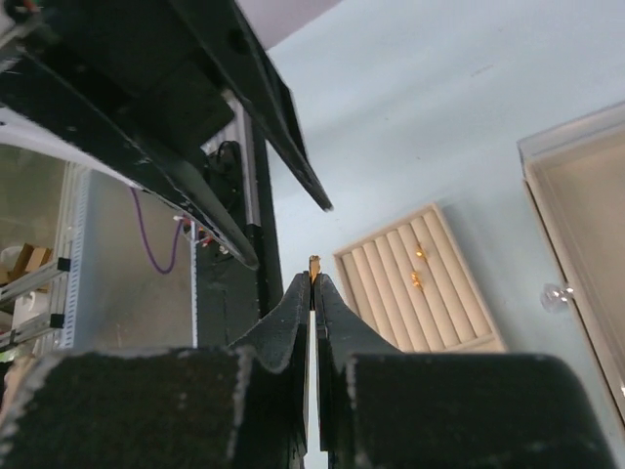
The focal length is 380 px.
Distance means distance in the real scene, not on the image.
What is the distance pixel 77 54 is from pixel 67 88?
1.6 cm

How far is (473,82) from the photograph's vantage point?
445mm

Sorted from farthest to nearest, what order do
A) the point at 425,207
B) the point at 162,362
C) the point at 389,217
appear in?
the point at 389,217 > the point at 425,207 > the point at 162,362

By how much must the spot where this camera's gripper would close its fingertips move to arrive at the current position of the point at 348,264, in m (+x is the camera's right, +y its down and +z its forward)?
(0.038, 0.016, 0.303)

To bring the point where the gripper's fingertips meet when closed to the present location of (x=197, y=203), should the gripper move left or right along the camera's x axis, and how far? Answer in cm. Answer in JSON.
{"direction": "left", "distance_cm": 5.2}

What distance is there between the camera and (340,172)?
51.2 cm

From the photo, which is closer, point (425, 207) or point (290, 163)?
point (290, 163)

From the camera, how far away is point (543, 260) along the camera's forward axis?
35.9 cm

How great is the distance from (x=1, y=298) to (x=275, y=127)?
1.08 m

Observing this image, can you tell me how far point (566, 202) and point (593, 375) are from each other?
14.7 cm

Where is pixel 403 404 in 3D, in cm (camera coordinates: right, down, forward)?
(0.7, 1.4, 3.1)

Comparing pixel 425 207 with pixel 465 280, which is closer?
pixel 465 280

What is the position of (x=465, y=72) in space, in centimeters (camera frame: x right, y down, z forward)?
(17.8, -19.6, 45.4)

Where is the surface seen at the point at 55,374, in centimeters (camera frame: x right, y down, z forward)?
(-2.3, 1.2, 3.3)

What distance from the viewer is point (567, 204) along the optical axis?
0.32 meters

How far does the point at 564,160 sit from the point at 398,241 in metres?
0.17

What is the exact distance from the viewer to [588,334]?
0.30m

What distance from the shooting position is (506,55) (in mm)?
432

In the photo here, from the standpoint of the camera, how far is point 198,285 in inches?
23.28

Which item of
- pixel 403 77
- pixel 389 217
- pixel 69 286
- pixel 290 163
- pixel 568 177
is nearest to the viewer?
pixel 290 163

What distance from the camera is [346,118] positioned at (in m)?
0.53

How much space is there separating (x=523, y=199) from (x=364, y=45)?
1.059 feet

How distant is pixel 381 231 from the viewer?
1.413 feet

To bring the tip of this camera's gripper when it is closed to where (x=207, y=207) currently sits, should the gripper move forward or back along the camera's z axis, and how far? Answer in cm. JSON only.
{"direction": "forward", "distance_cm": 2.3}

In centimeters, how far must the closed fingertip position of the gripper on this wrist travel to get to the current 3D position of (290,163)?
5.4

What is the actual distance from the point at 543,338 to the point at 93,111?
378mm

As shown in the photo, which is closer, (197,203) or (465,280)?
(197,203)
